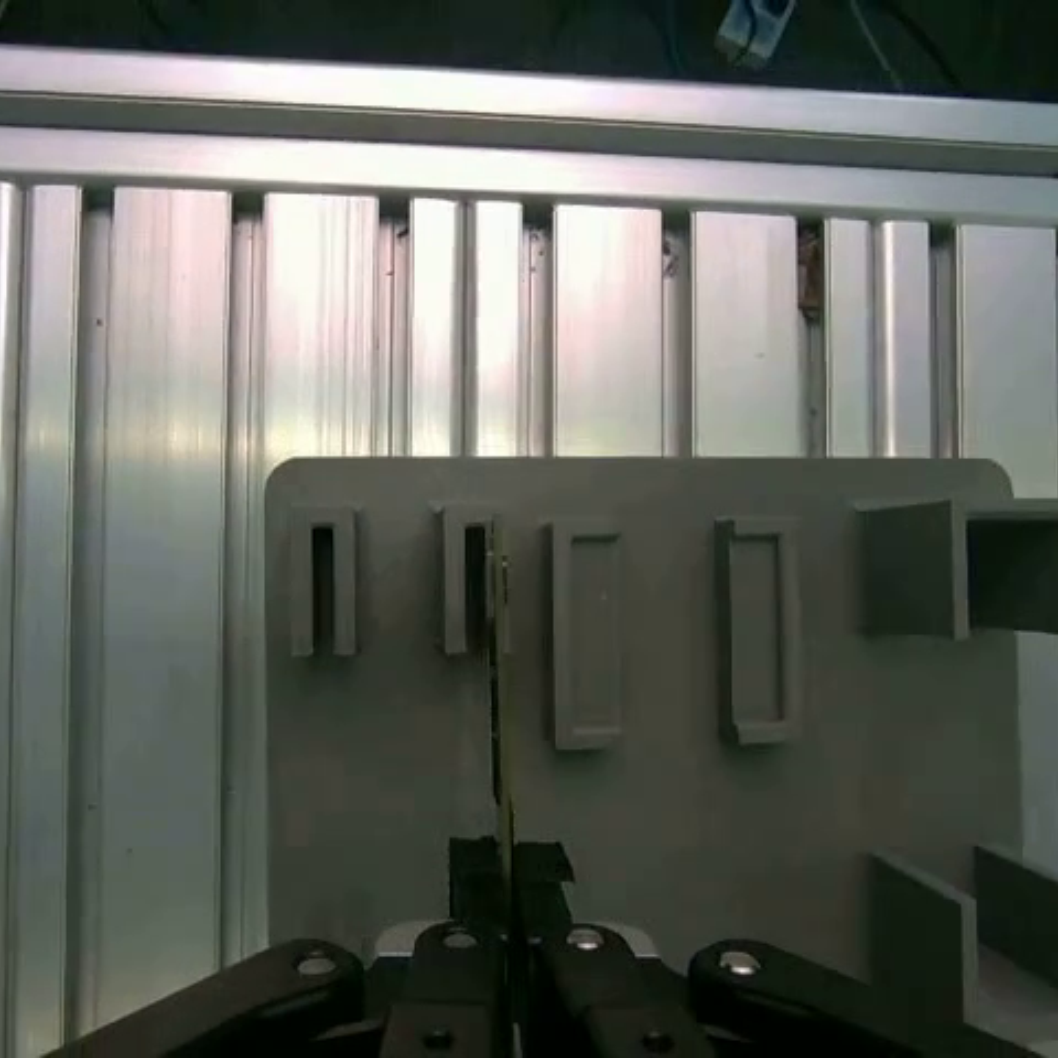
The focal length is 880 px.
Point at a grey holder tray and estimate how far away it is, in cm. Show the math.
Location: (761, 706)
Edges: (270, 745), (1017, 750)
Apparent size = sqrt((1017 - 270)**2 + (750 - 745)**2) = 747 px
True size ~ 20.5 cm
Distance from the camera = focal length * true size / apparent size = 880 * 20.5 / 747 = 24.1 cm
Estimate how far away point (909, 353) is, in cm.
25.0
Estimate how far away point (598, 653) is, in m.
0.223
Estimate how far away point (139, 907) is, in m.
0.228
